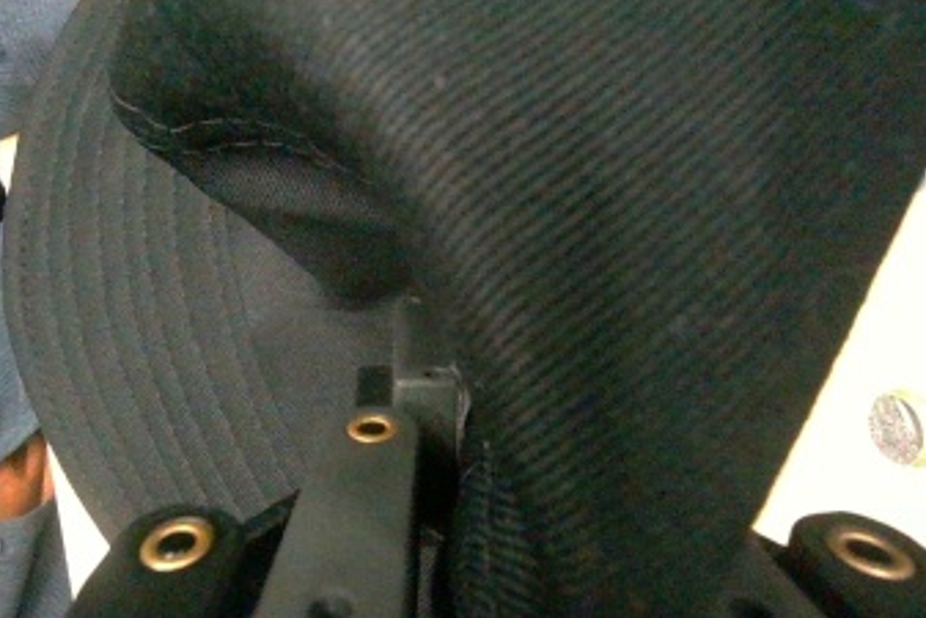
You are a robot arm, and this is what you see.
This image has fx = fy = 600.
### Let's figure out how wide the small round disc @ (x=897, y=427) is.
3.2 centimetres.

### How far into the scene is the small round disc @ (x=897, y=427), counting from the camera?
36.7 centimetres.

